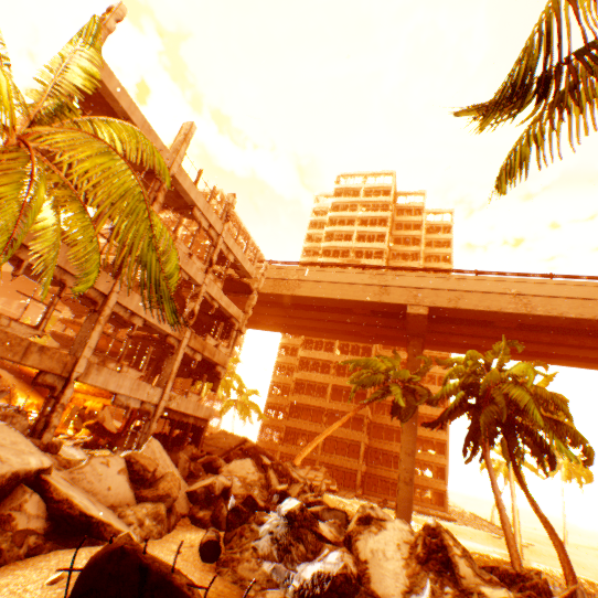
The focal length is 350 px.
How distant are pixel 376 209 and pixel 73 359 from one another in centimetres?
5420

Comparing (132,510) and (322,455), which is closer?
(132,510)

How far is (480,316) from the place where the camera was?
1146 inches

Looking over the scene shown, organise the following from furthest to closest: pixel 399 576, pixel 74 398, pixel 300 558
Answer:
pixel 74 398 → pixel 300 558 → pixel 399 576

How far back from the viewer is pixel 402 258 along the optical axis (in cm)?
6014

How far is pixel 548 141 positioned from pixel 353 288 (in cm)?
2533

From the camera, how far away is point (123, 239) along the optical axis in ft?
15.0

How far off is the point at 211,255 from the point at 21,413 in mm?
10835

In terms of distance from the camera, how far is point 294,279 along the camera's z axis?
1315 inches

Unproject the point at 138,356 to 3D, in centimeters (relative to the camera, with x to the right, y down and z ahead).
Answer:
(-1095, 387, 2415)

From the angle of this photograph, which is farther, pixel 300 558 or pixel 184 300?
pixel 184 300

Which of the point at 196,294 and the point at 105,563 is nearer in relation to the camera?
the point at 105,563

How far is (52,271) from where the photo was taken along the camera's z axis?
6.90 meters

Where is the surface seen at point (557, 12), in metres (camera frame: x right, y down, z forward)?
(3.48, -3.87, 4.61)

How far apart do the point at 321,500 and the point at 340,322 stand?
24.1 m

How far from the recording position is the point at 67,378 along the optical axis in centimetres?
1168

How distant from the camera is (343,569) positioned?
7.78 m

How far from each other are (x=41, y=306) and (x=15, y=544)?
259 feet

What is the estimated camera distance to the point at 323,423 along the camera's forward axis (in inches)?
1741

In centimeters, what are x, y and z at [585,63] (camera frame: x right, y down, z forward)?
(388, -320, 468)

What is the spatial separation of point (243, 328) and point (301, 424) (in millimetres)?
25327

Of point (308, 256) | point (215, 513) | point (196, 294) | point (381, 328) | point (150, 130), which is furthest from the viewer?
point (308, 256)

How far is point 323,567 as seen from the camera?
7930 millimetres
